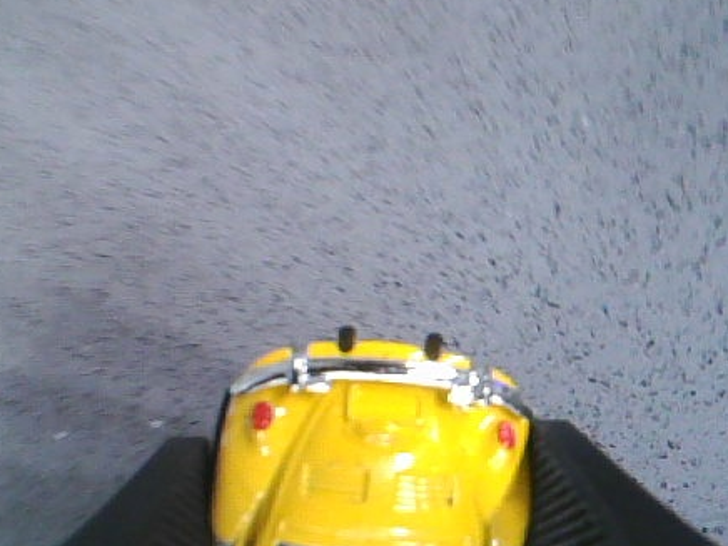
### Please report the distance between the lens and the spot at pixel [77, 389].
35.0 centimetres

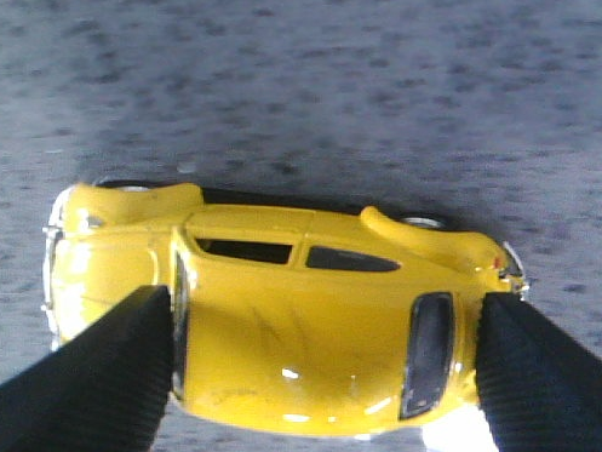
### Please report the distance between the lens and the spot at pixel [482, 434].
16.4 centimetres

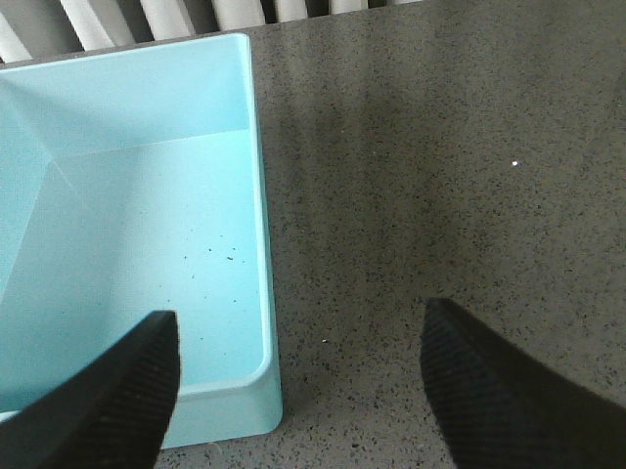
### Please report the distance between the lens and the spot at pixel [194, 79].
45.2 centimetres

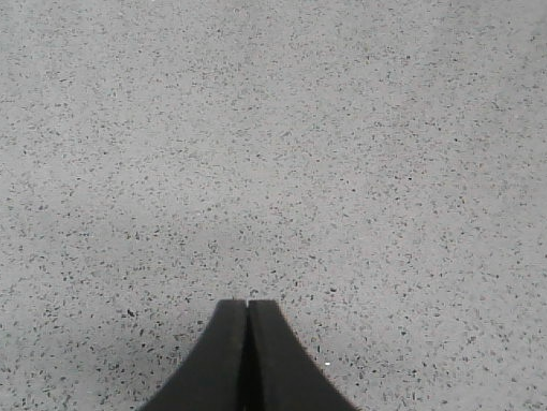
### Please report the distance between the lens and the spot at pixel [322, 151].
37.2 centimetres

